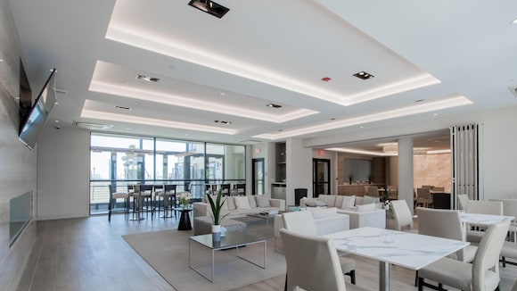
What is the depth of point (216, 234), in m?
3.873
